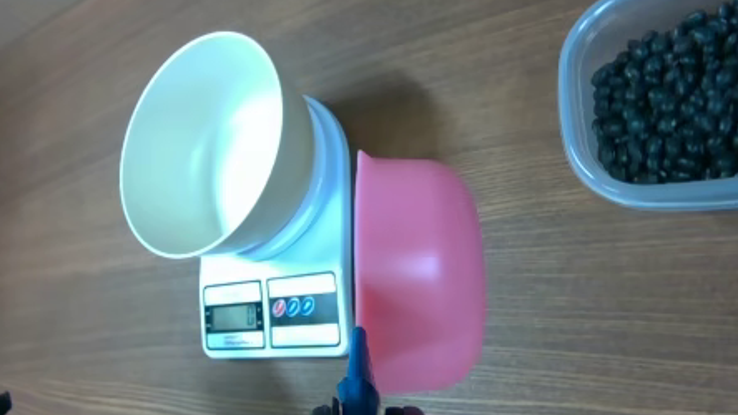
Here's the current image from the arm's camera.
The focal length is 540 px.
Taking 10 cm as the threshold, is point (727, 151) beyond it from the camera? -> yep
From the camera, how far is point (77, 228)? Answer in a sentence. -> Point (77, 228) appears at a camera distance of 63.4 cm.
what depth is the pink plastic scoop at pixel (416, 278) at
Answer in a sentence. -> The range from the camera to the pink plastic scoop at pixel (416, 278) is 12.3 cm.
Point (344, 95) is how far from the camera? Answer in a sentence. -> The z-distance from the camera to point (344, 95) is 45.7 cm.
